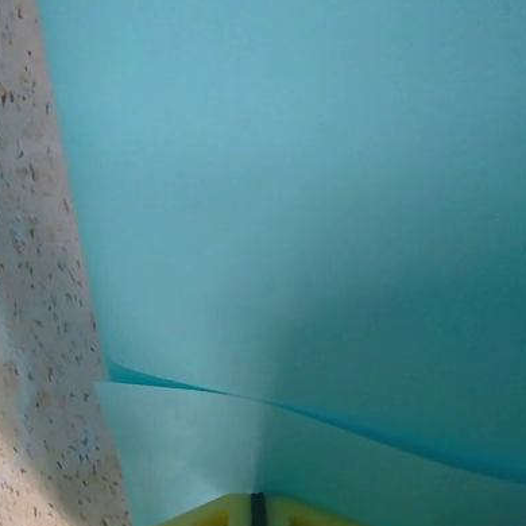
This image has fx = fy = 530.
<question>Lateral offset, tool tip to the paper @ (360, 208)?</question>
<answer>Right: 1.2 centimetres.</answer>
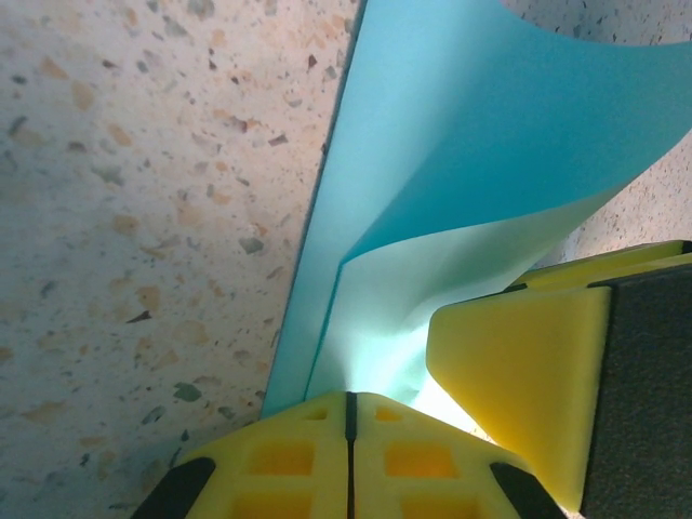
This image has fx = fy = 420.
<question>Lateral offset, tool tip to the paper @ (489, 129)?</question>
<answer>Right: 3.3 centimetres.</answer>
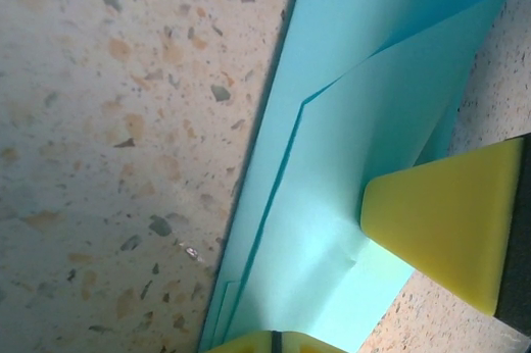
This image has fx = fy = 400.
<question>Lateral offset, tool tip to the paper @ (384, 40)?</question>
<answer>Right: 2.7 centimetres.</answer>
